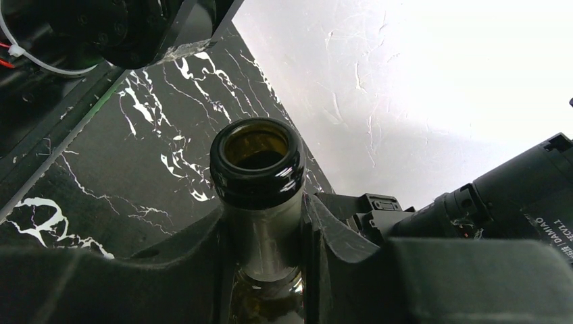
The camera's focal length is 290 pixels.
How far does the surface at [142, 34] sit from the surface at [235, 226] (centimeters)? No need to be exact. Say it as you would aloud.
twelve centimetres
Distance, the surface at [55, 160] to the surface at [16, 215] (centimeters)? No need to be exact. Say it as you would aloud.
four centimetres
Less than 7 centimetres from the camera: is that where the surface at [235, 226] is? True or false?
false
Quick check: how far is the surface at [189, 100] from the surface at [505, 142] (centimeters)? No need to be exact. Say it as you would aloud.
sixty-two centimetres
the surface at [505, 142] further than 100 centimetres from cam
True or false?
false
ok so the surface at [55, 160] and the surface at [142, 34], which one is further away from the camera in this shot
the surface at [55, 160]
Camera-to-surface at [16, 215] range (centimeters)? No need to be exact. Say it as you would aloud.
nineteen centimetres
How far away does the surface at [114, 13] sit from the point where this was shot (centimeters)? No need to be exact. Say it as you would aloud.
fourteen centimetres
